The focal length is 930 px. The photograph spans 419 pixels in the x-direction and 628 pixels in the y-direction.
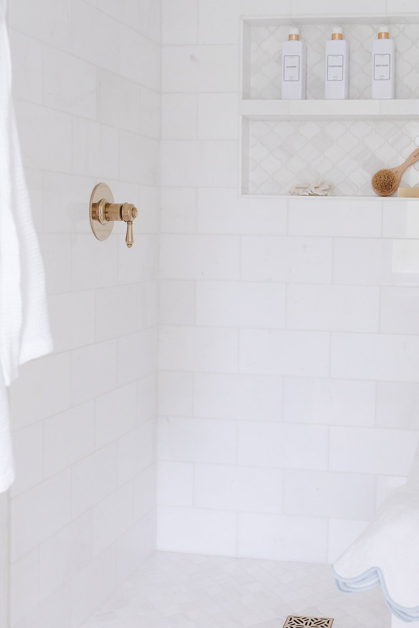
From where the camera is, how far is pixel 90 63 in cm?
296

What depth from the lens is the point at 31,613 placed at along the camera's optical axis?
2.56m

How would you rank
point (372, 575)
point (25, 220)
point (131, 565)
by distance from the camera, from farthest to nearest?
point (131, 565) → point (372, 575) → point (25, 220)

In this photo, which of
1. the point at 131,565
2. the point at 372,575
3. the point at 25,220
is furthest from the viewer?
the point at 131,565

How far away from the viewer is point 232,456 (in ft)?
12.3

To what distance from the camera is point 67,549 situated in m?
2.83

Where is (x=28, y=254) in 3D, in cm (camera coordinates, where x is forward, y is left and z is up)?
(147, 29, 9)

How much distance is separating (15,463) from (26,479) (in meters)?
0.09

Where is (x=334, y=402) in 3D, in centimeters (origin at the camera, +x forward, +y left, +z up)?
(366, -49, -35)

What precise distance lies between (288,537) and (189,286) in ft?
3.55

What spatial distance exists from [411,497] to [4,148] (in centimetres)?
153

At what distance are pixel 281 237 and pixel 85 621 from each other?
161 cm

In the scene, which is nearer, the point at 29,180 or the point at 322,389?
the point at 29,180

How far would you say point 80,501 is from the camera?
2.92 m

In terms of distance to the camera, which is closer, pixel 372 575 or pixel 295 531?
pixel 372 575

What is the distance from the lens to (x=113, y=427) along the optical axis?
3.24m

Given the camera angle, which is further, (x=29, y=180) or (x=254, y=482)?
(x=254, y=482)

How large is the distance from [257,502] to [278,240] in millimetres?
1049

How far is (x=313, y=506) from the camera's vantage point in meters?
3.69

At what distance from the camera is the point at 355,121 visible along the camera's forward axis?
12.1ft

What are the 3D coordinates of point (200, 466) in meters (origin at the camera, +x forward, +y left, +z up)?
(3.77, 0.04, -0.62)

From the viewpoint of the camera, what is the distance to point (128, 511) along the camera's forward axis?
345cm

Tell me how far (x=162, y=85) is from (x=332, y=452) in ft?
5.21
